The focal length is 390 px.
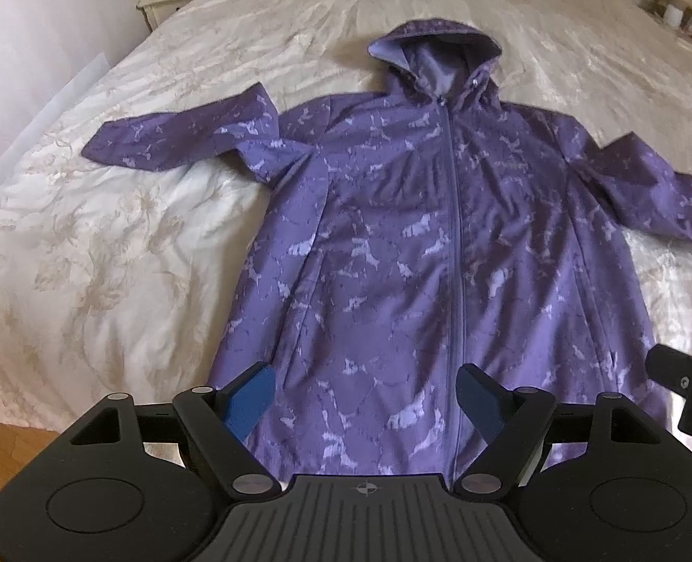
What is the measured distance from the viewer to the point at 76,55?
101.8 cm

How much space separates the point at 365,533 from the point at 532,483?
31mm

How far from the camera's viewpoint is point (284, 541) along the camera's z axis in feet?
0.158

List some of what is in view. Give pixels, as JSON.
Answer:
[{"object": "cream bedspread", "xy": [110, 246]}]

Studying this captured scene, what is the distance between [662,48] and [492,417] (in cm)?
113.8

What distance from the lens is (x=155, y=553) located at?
0.042m

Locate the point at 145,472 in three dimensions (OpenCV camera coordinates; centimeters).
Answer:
(-3.9, 3.6, 6.1)

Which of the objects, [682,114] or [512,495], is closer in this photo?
[512,495]

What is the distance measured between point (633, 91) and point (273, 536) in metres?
0.854

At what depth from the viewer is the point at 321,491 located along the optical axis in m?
0.060

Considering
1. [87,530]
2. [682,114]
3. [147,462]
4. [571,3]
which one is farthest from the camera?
[571,3]

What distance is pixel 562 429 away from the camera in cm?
8.5

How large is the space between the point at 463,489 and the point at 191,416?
0.065 meters

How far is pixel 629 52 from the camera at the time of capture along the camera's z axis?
611 millimetres

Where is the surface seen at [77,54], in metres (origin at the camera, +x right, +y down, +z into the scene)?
(-1.044, -0.860, 1.020)

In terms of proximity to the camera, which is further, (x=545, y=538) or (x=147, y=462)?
(x=147, y=462)

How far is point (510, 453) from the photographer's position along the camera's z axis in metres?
0.069

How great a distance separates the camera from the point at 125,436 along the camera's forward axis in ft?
0.235
